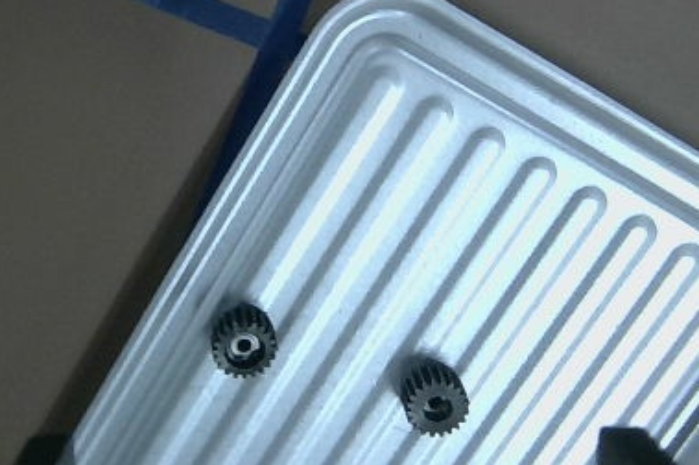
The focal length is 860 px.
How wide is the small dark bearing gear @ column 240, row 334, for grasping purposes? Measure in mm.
20 mm.
